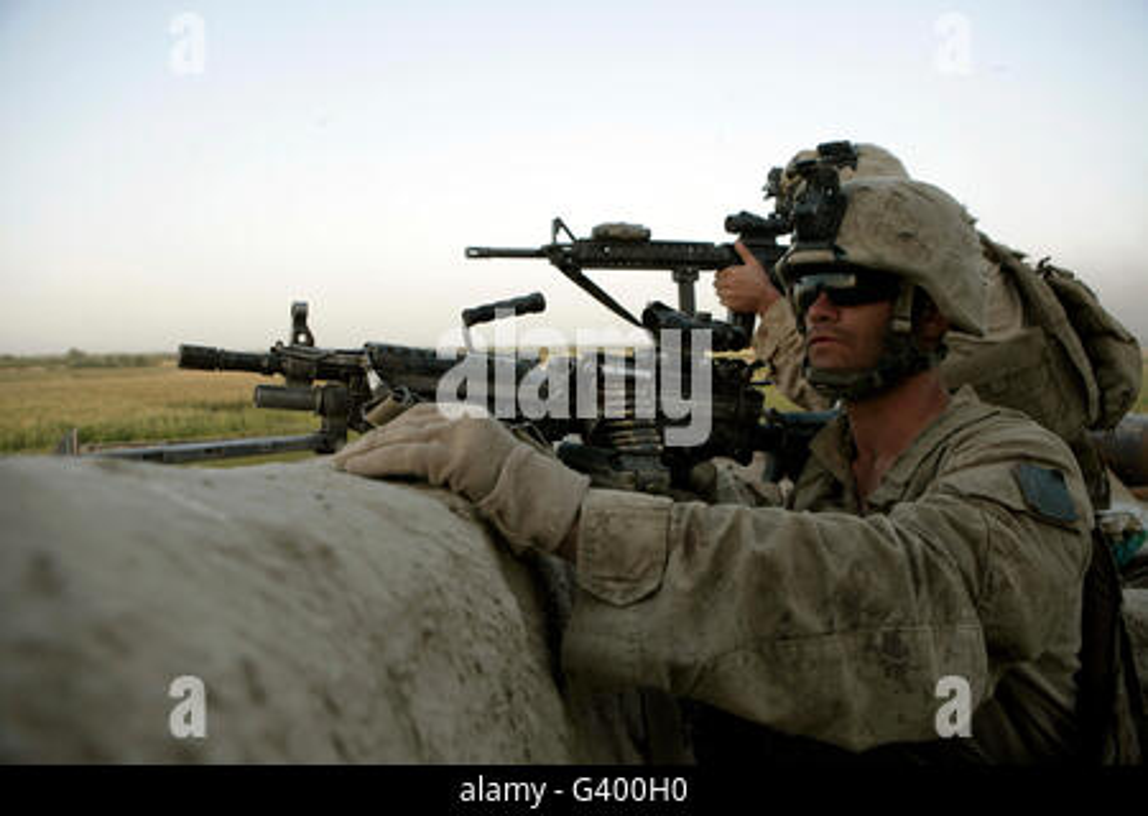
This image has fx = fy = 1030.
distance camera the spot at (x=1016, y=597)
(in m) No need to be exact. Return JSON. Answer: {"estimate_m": 1.10}
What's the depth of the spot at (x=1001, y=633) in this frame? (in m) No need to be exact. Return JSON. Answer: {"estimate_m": 1.10}
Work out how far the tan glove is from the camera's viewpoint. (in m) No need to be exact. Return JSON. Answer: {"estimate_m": 1.10}
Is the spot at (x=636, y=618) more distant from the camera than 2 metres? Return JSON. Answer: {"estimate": false}
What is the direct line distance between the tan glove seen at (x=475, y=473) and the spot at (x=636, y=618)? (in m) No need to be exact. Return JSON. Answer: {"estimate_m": 0.23}
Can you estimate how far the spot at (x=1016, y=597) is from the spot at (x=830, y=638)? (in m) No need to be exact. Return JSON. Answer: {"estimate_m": 0.24}
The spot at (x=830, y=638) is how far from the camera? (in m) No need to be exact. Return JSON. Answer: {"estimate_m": 1.01}
